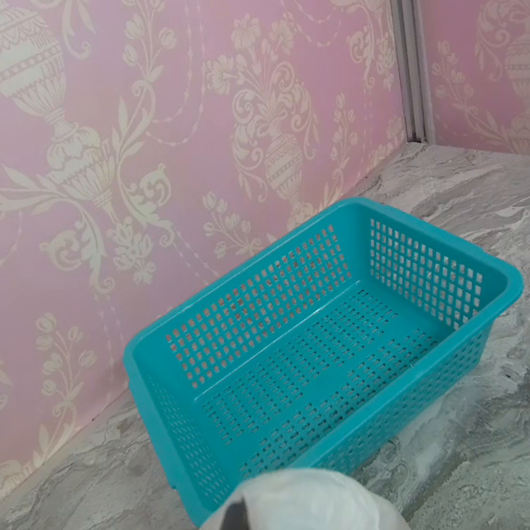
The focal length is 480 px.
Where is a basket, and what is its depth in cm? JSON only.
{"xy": [294, 365], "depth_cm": 59.3}
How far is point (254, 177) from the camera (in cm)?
74.3
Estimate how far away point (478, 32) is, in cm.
78.8
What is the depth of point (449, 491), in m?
0.425
